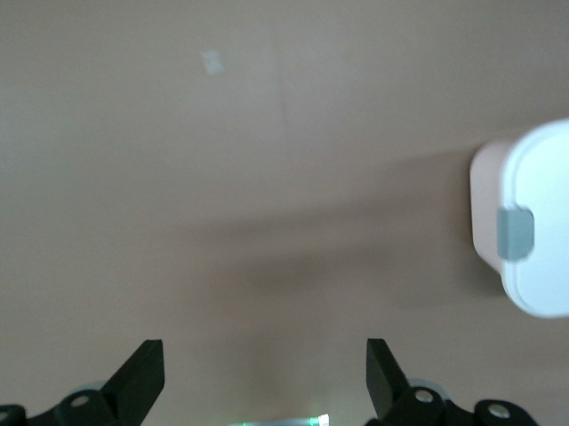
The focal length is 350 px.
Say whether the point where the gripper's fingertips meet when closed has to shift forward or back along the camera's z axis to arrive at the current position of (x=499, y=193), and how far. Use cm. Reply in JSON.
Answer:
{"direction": "forward", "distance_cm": 24.4}

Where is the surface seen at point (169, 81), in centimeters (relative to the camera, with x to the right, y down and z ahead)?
(-17.3, -20.0, 50.4)

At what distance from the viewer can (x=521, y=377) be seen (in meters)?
0.611

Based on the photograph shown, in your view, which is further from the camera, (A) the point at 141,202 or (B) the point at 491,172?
(A) the point at 141,202

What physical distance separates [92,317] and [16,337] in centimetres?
14.7

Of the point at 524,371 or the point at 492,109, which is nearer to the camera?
the point at 492,109

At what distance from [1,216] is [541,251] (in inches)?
30.91

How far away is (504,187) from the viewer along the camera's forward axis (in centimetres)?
39.8

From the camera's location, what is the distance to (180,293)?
22.95 inches

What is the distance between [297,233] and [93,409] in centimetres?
46.1

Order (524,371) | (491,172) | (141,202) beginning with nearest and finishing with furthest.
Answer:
(491,172)
(141,202)
(524,371)

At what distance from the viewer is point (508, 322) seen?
58.6cm

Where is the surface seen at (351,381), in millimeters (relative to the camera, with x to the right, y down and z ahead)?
(116, 297, 618)

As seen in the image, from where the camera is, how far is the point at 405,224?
0.549m

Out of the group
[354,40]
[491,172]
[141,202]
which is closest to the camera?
[491,172]

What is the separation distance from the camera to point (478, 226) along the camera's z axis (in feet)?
1.669

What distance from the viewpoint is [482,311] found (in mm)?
582

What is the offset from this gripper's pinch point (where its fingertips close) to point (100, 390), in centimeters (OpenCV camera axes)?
(-5.2, -0.4, -4.9)

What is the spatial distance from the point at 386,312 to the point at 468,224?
197mm

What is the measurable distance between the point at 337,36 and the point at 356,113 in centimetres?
10.9

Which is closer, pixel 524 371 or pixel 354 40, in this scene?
pixel 354 40

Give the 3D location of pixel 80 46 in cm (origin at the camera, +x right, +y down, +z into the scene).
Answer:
(-30.0, -24.7, 49.4)

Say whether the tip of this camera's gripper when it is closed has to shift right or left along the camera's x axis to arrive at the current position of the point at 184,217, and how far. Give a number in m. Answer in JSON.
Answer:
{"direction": "left", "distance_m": 0.154}

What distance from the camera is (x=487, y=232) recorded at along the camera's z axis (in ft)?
1.546

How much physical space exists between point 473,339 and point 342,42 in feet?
1.753

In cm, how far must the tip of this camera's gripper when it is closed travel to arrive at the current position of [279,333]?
45.5

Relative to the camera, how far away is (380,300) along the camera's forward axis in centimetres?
58.0
